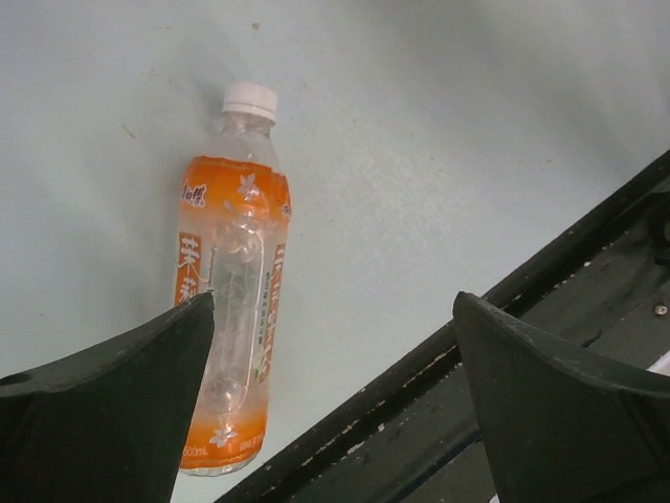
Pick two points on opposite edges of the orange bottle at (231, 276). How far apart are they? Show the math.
Physical span ≈ 21.7 cm
Edge pixels: (222, 472), (241, 83)
Apparent span = √((241 - 222)² + (472 - 83)²) = 389 px
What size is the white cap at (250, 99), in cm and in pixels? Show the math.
Physical span ≈ 2.8 cm
Edge pixels: (226, 95), (276, 104)
Apparent span = √((276 - 226)² + (104 - 95)²) = 51 px
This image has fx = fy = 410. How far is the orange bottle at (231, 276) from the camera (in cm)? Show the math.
Depth = focal length × physical span / apparent span = 410 × 21.7 / 389 = 22.9 cm
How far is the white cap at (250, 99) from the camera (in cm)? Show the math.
Depth = focal length × physical span / apparent span = 410 × 2.8 / 51 = 22.5 cm
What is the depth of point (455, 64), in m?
0.29
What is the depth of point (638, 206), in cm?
34.1
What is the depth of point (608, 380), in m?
0.07
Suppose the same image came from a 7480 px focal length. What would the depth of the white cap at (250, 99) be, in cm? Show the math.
Depth = focal length × physical span / apparent span = 7480 × 2.8 / 51 = 410.7 cm
